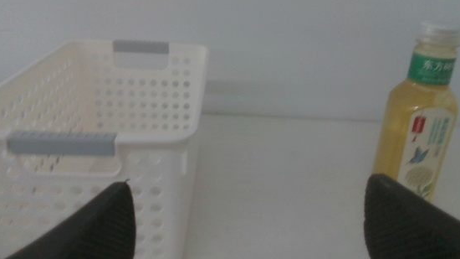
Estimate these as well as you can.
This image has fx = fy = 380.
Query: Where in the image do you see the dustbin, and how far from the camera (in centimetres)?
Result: <155, 100>, 54.2 cm
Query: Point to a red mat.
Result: I don't see any red mat in this image.
